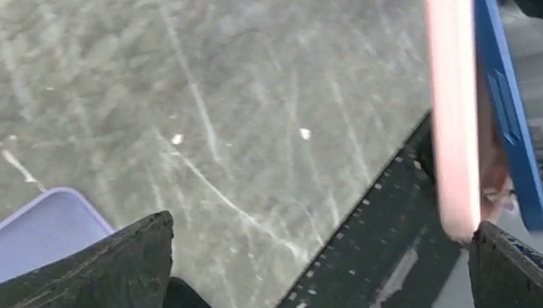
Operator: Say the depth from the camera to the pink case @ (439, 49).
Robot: Approx. 0.136 m
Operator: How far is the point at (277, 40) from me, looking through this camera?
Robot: Approx. 0.437 m
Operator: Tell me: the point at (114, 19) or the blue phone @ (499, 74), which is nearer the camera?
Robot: The blue phone @ (499, 74)
